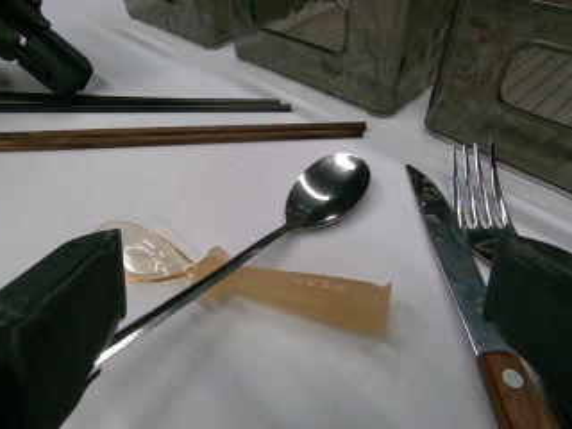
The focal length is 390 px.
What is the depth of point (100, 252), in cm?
7.5
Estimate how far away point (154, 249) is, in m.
0.184
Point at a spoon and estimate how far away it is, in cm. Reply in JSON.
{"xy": [329, 190], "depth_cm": 19.0}
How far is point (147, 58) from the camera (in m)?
0.335
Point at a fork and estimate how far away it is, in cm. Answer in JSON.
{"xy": [483, 220], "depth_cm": 17.5}
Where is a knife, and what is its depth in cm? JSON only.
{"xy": [510, 388], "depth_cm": 12.1}
